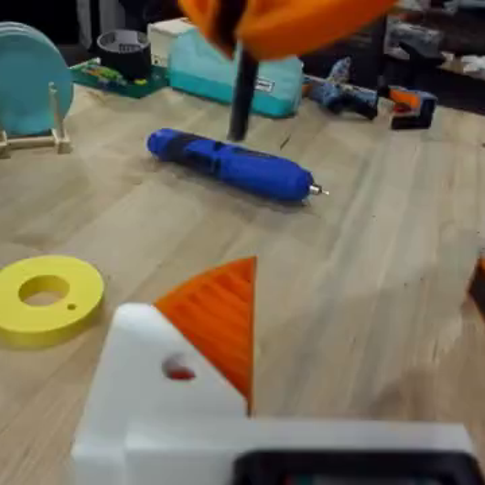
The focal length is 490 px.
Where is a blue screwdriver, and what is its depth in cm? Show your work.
Position in the image: (264, 174)
Edges: (147, 142), (326, 191)
Span in the image = sqrt((326 - 147)**2 + (191 - 142)**2) = 186 px
Real span ~ 22.3 cm
Distance = focal length * real span / span in the image = 490 * 22.3 / 186 = 58.7 cm
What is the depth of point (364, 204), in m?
0.58
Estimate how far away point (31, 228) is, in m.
0.47
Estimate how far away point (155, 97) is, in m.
0.79
